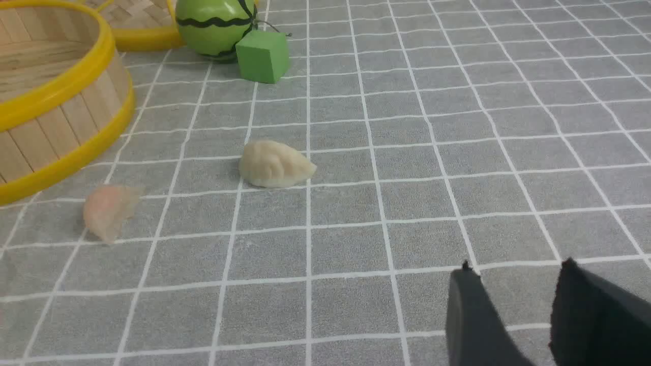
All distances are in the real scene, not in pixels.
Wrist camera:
the spot at pixel (x=418, y=129)–the spot at pixel (x=129, y=331) distance - 242 mm
the spot at pixel (x=418, y=96) depth from viewpoint - 395 mm
depth to the spot at pixel (x=473, y=47) - 453 mm
sensor-to-spot at pixel (x=362, y=311) distance - 246 mm
distance the spot at pixel (x=362, y=311) to the spot at pixel (x=446, y=274) - 53 mm
the spot at pixel (x=129, y=331) z-depth - 246 mm
depth at the spot at pixel (x=144, y=18) - 496 mm
measured depth of the spot at pixel (x=446, y=274) - 260 mm
